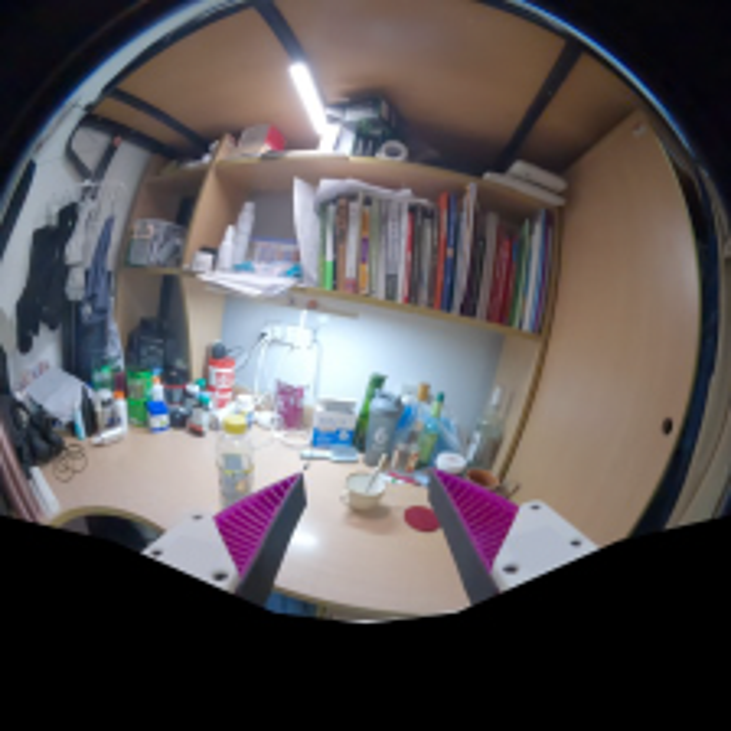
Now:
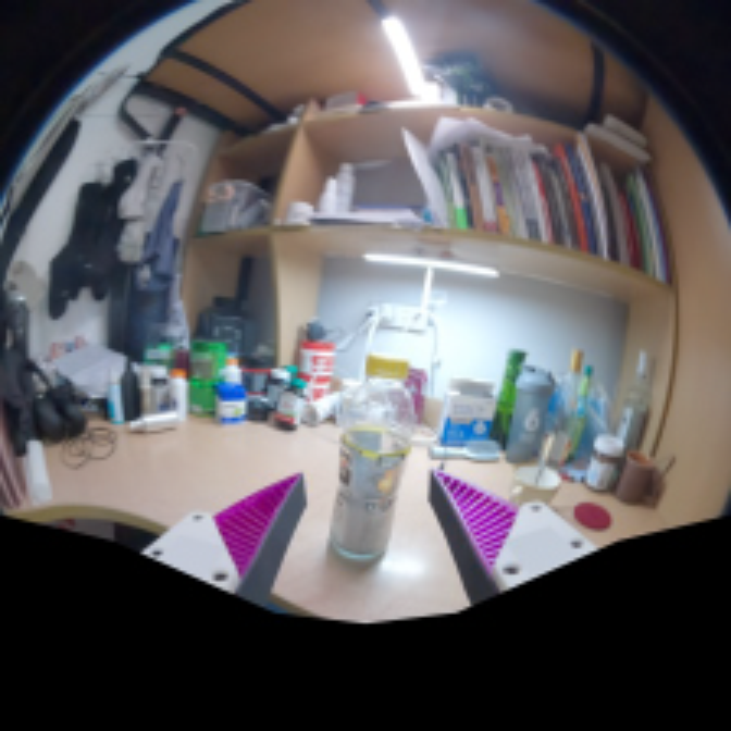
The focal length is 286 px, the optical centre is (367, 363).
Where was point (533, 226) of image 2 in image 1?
[392, 280]
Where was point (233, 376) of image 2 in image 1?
[158, 394]
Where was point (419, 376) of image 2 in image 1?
[296, 393]
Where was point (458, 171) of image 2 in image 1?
[333, 225]
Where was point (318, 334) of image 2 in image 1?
[221, 353]
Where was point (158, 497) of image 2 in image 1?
[122, 494]
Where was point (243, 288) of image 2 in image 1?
[164, 302]
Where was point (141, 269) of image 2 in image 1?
[84, 306]
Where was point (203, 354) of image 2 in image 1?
[136, 380]
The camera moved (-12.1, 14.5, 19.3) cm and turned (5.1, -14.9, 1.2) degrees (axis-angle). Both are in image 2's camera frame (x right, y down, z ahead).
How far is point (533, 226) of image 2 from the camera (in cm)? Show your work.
In image 1: (392, 280)
Lens distortion: too large to triangulate
Estimated depth ~ 48.4 cm
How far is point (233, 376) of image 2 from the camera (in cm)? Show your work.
In image 1: (158, 394)
Lens distortion: too large to triangulate
Estimated depth ~ 66.6 cm
